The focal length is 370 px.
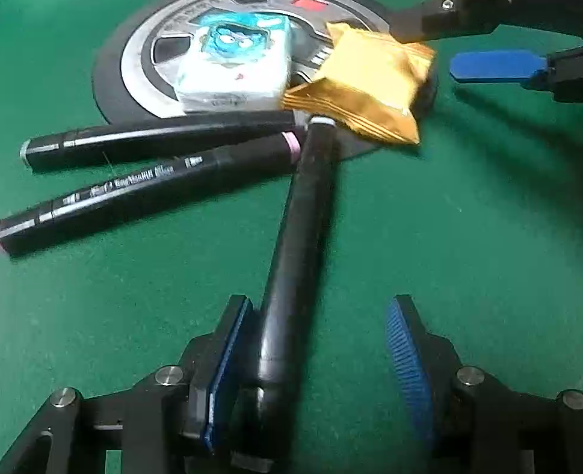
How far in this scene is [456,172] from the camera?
17.7 cm

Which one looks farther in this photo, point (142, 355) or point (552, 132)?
point (552, 132)

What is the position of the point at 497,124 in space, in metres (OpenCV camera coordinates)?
(0.130, -0.070, 0.200)

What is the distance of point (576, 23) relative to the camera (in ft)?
0.318

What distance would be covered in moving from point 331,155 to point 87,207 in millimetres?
110

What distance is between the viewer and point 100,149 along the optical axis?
161 millimetres

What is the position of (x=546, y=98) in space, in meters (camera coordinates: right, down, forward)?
(0.199, -0.106, 0.223)

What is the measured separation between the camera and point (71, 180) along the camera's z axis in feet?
0.525

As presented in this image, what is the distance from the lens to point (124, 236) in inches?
5.80

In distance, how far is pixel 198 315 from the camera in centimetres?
13.4

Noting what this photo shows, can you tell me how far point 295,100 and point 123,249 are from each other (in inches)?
4.30

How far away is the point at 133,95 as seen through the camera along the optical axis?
0.190 m

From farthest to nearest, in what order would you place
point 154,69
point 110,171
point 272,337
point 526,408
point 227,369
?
point 154,69 > point 110,171 > point 272,337 > point 227,369 > point 526,408

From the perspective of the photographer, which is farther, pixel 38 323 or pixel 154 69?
pixel 154 69

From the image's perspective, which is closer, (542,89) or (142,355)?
(142,355)

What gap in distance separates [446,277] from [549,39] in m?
0.342

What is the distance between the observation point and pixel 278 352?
11.4cm

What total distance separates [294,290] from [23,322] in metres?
0.117

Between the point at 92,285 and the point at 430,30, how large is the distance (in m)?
0.193

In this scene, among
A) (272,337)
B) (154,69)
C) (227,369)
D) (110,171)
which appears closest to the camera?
(227,369)

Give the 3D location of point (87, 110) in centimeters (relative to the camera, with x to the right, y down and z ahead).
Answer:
(-12.1, -7.1, 18.3)

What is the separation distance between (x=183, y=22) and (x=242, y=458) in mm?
268

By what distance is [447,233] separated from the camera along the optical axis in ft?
0.519
